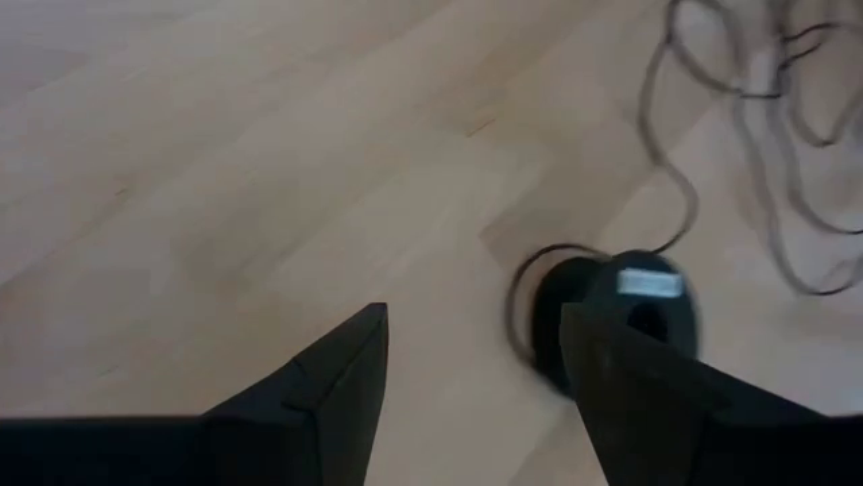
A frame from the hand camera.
Q1. Which way to the black spool at (634, 288) from the tool tip, left or right?
A1. In the photo, the black spool at (634, 288) is found to the right of the gripper.

Q2. What is the forward (approach-axis) distance from the jaw tips to the black spool at (634, 288)?
A2. Along the tool axis, the black spool at (634, 288) sits beyond the tool tip by 6.3 centimetres.

